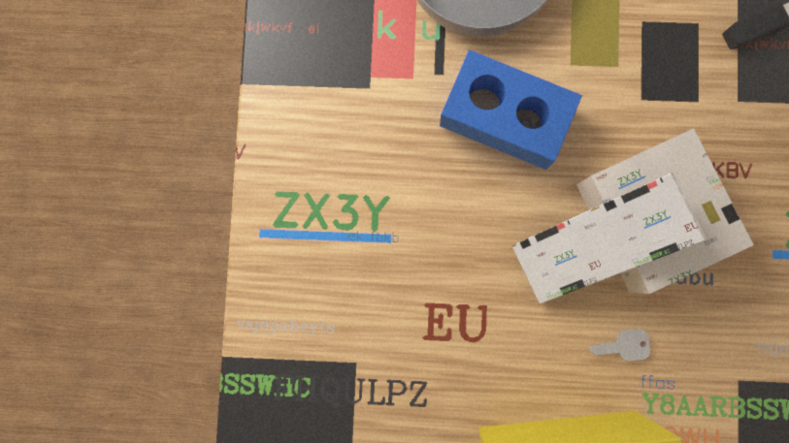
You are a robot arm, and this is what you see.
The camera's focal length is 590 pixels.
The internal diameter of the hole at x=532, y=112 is 21 mm.
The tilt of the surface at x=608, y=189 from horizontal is 0 degrees.
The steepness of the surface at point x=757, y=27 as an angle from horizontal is 0 degrees.
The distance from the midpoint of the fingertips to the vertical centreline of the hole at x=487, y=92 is 163 mm.
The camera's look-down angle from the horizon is 84 degrees.
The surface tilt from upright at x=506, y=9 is 90 degrees.
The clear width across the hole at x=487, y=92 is 23 mm.
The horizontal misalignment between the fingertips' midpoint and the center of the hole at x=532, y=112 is 159 mm.
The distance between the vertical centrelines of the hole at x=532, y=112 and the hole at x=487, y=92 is 31 mm.
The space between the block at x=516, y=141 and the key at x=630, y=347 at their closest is 116 mm.
